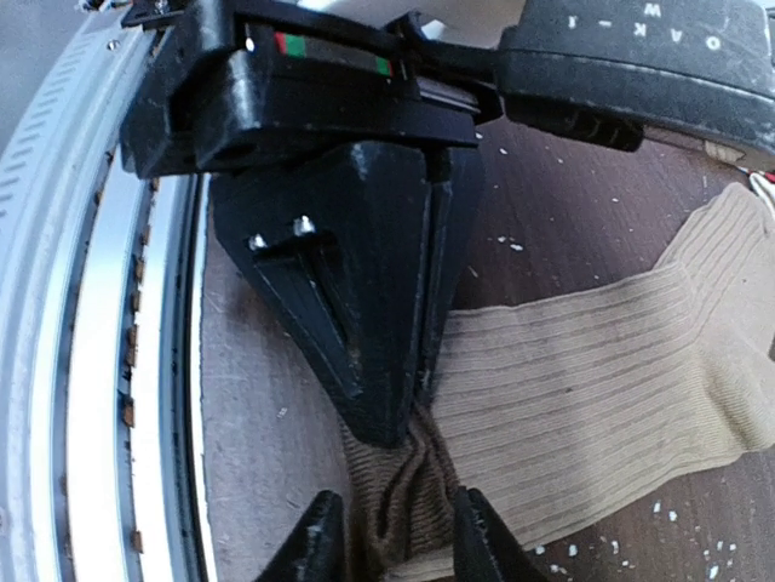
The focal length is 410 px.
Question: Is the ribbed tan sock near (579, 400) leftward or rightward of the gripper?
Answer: Right

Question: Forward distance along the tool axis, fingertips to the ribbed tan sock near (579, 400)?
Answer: 42 millimeters

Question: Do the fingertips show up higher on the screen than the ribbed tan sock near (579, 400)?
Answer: No

